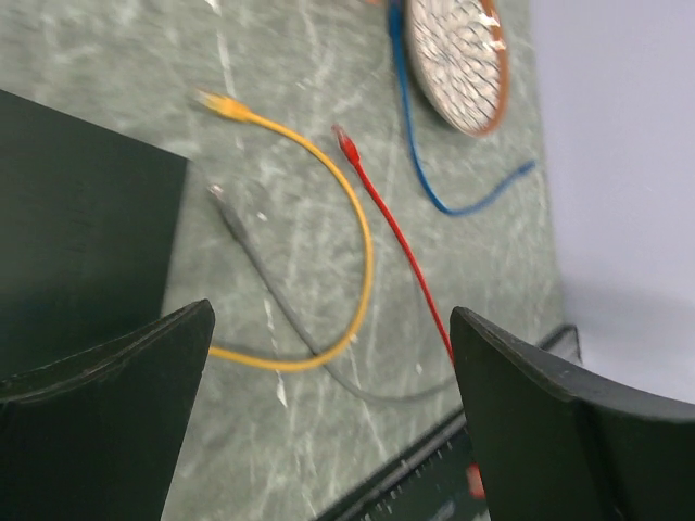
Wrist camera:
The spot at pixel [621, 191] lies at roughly 70 cm from the camera.
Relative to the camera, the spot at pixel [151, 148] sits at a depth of 25 cm.
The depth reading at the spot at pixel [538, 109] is 71 cm.
